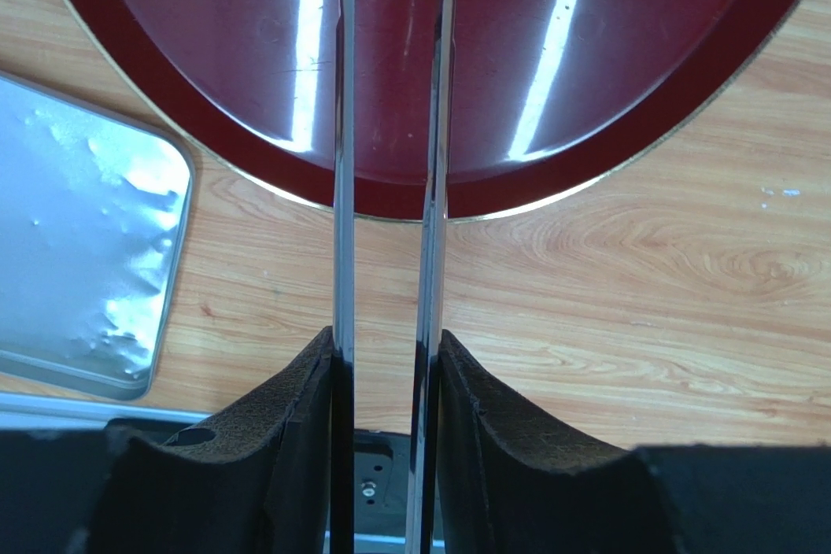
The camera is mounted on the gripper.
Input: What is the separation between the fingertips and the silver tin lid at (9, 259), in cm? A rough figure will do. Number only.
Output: 25
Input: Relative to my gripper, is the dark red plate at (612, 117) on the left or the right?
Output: right
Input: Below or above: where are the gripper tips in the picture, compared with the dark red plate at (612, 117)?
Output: below
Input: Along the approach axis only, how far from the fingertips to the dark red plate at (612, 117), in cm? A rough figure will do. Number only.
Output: 13
